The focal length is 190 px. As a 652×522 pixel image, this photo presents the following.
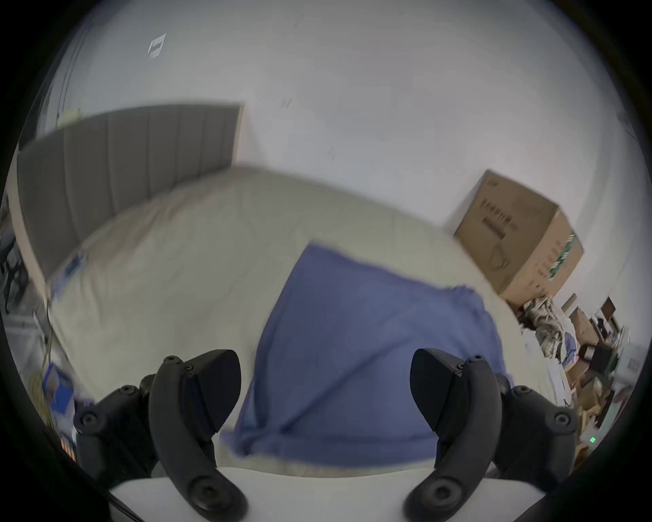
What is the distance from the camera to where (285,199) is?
71.3 cm

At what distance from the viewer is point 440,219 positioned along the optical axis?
1084 mm

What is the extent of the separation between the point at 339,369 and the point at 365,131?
42.14 inches

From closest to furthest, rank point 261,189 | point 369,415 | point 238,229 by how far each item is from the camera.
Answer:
point 369,415, point 238,229, point 261,189

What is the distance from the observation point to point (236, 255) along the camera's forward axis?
1.340 feet

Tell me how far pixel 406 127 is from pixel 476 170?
511 millimetres

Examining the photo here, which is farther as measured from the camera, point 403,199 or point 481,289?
point 403,199

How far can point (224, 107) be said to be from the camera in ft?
2.201

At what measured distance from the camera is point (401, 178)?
0.987m

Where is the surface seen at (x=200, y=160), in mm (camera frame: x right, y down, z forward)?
(-587, -472, 696)

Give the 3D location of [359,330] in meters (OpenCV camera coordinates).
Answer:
(0.062, 0.129, 0.342)

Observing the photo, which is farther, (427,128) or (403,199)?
(403,199)

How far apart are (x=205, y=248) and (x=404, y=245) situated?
0.646 meters

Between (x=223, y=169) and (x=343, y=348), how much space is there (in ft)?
3.479

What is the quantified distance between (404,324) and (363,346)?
119 millimetres

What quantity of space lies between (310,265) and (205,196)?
0.486 metres

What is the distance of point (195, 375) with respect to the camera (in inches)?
2.07

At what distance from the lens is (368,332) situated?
1.119ft

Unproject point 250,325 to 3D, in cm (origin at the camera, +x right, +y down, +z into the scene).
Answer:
(-12.7, 10.6, 29.5)

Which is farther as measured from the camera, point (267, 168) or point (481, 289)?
point (267, 168)

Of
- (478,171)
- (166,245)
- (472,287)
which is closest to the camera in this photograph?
(166,245)

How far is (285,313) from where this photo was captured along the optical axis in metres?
0.334

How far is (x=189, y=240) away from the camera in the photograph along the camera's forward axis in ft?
1.298
